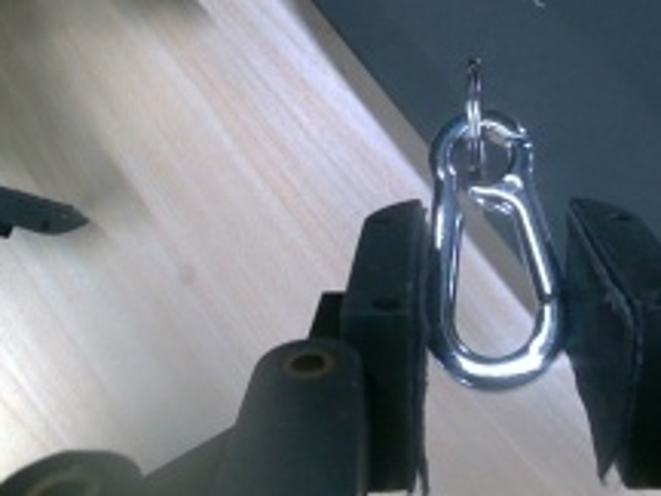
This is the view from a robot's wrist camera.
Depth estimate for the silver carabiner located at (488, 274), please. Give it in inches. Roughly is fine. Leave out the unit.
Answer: 8
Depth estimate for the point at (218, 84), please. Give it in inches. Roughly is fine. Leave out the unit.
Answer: 9
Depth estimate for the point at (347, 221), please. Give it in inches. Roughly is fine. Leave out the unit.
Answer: 9
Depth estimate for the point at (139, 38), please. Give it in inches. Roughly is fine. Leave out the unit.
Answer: 9
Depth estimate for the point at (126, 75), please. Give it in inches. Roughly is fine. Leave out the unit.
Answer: 9
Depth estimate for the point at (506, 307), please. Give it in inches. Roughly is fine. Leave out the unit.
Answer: 8
